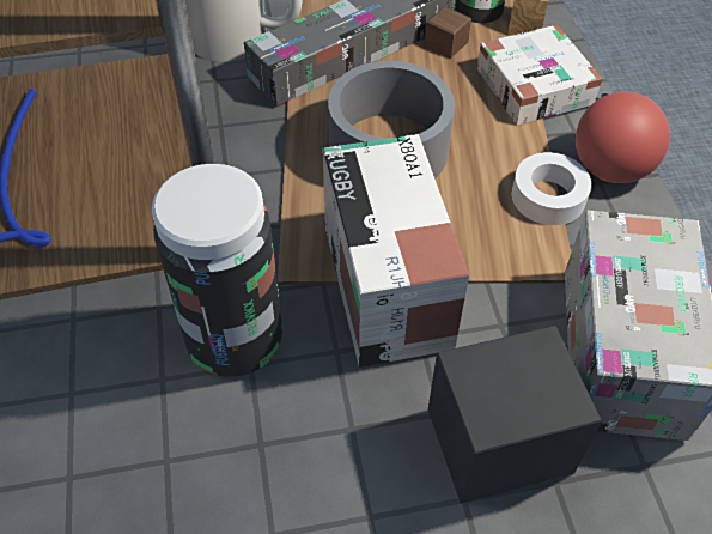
Give me the range from the camera to the box near (345,35). In centimeters, please.
Answer:
66.9
Say the depth of the spot at (370,189). In centimeters, please.
Answer:
50.7
Need the closer of the spot at (448,277) and the block near (529,5) to the camera.
Answer:
spot at (448,277)
